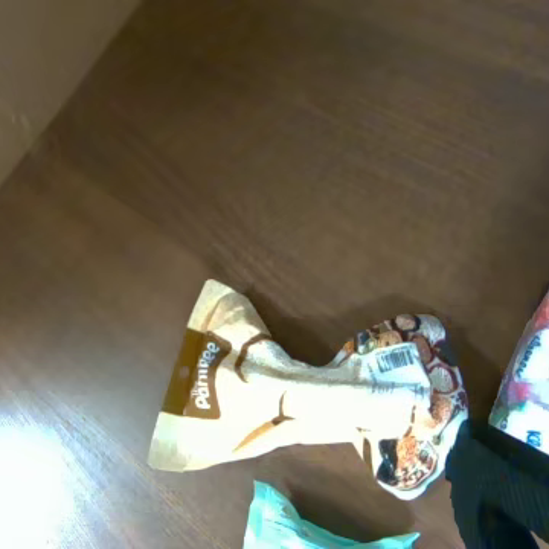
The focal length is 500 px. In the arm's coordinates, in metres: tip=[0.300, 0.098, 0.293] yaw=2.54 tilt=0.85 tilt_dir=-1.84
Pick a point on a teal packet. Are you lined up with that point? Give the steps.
Teal packet: pixel (279, 525)
Going straight down, the gripper lands at: (346, 448)
Error right in the image: about -0.045 m
Error up in the image: about -0.050 m
Image right, in the arm's axes = (cos(yaw), sin(yaw)) = (cos(2.54), sin(2.54)) = (-0.824, 0.566)
Image up, in the arm's axes = (-sin(yaw), cos(yaw)) = (-0.566, -0.824)
Move = error right * image right + error up * image up = -0.045 * (-0.824, 0.566) + (-0.050) * (-0.566, -0.824) = (0.065, 0.016) m
Target = tip + move = (0.300, 0.098) + (0.065, 0.016) = (0.365, 0.114) m
Length of the move = sqrt(0.065^2 + 0.016^2) = 0.067 m
Lined up (within 0.02 m)? 0.067 >= 0.02, so no
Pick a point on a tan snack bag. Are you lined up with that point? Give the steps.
Tan snack bag: pixel (253, 403)
Going straight down, the gripper lands at: (346, 448)
Error right in the image: about -0.060 m
Error up in the image: about 0.031 m
Image right, in the arm's axes = (cos(yaw), sin(yaw)) = (cos(2.54), sin(2.54)) = (-0.824, 0.566)
Image up, in the arm's axes = (-sin(yaw), cos(yaw)) = (-0.566, -0.824)
Move = error right * image right + error up * image up = -0.060 * (-0.824, 0.566) + 0.031 * (-0.566, -0.824) = (0.032, -0.060) m
Target = tip + move = (0.300, 0.098) + (0.032, -0.060) = (0.332, 0.038) m
Length of the move = sqrt(0.032^2 + (-0.060)^2) = 0.068 m
Lined up (within 0.02 m)? 0.068 >= 0.02, so no
